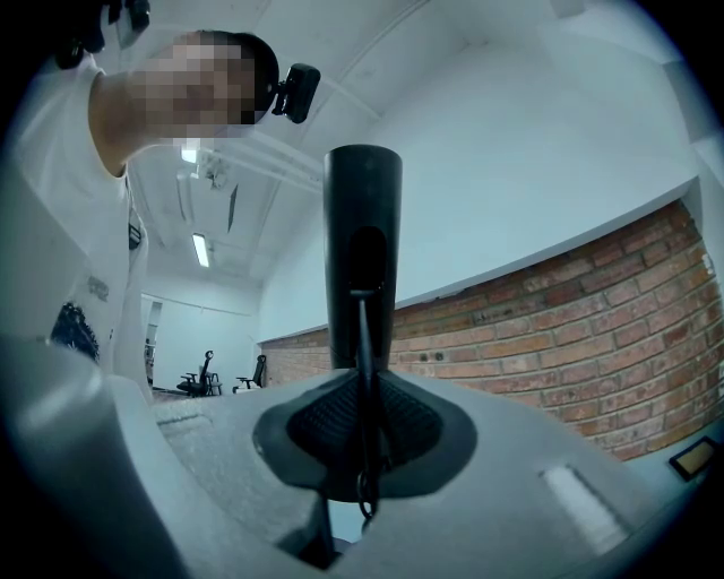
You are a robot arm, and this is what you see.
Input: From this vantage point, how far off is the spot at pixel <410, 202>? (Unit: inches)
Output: approximately 27.4 inches
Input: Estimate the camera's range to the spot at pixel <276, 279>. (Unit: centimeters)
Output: approximately 265.8 centimeters
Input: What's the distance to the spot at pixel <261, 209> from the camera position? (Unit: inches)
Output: approximately 81.6 inches
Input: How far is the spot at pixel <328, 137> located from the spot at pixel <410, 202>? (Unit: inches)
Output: approximately 54.3 inches
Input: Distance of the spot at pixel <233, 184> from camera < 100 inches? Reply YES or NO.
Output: YES
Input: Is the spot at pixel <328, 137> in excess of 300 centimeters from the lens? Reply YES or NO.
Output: NO
